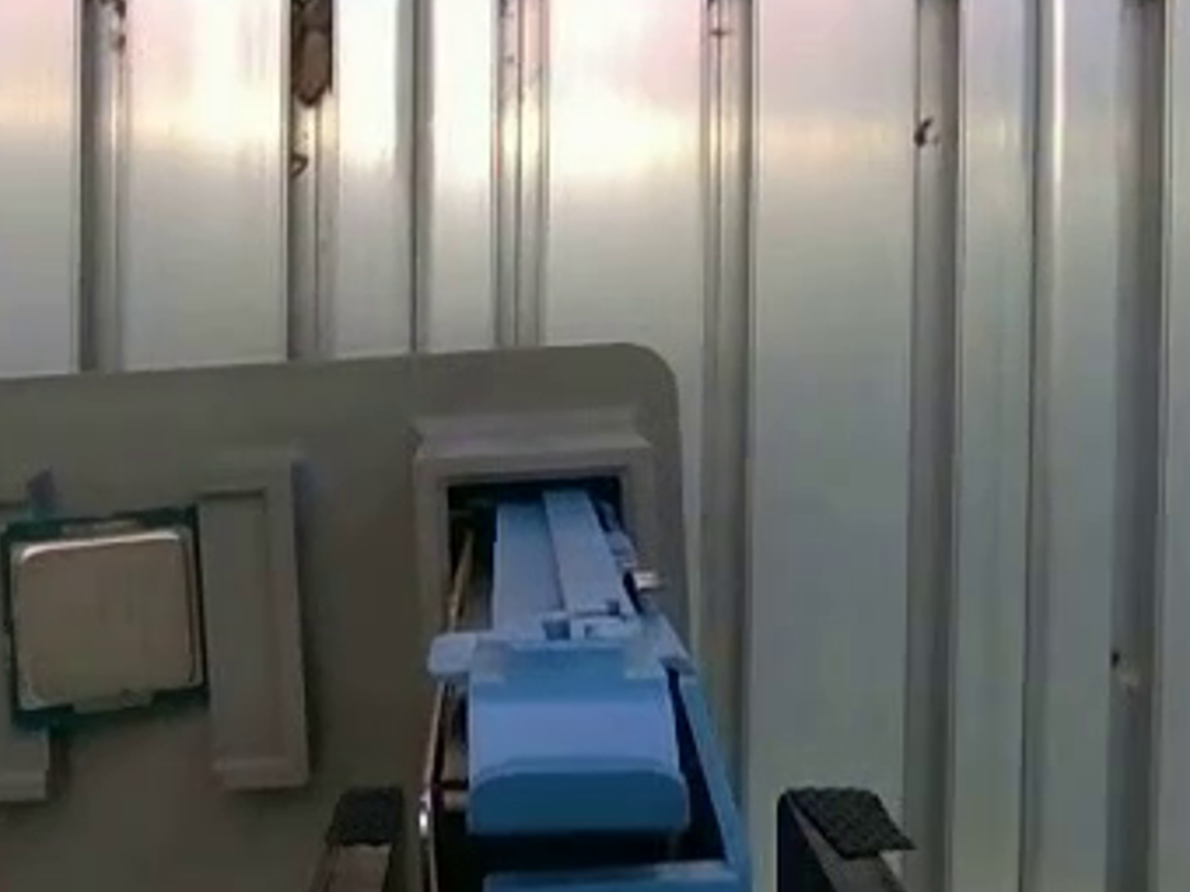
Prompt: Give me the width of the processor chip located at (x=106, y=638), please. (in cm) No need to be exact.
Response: 3

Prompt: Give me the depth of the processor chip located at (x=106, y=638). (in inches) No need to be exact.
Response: 10

